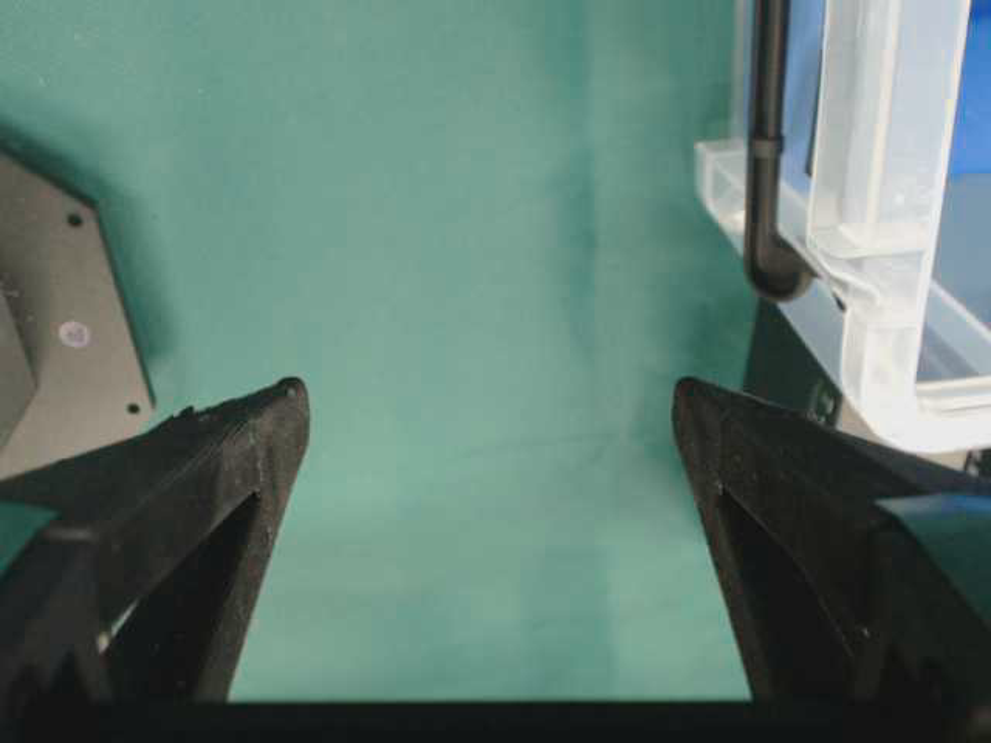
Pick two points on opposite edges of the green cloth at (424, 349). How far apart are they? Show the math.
True size ≈ 25.3 cm
Edges: (144, 349), (747, 349)
Size in the image = 747 - 144 = 603 px
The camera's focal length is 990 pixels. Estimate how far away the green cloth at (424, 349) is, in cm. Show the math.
Depth = focal length * true size / size in the image = 990 * 25.3 / 603 = 41.5 cm
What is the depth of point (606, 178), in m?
0.382
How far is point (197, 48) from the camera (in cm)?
34.5
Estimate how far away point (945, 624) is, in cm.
8.9
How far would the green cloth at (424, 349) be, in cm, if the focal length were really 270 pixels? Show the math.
Depth = focal length * true size / size in the image = 270 * 25.3 / 603 = 11.3 cm
